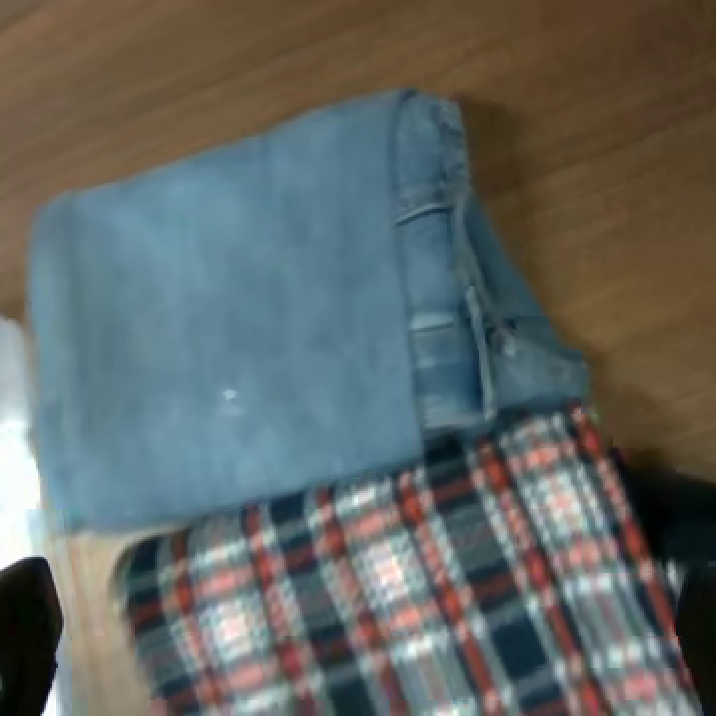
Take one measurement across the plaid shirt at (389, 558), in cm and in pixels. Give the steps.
True span: about 22.4 cm
Endpoints: (124, 558), (651, 558)
Span in the image = 651 - 124 = 527 px
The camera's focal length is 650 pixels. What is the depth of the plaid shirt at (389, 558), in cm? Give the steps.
Depth = focal length * true span / span in the image = 650 * 22.4 / 527 = 27.6 cm
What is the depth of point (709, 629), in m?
0.088
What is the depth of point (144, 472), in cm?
29.4
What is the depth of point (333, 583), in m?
0.266
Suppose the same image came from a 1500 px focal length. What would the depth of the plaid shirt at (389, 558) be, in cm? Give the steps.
Depth = focal length * true span / span in the image = 1500 * 22.4 / 527 = 63.8 cm
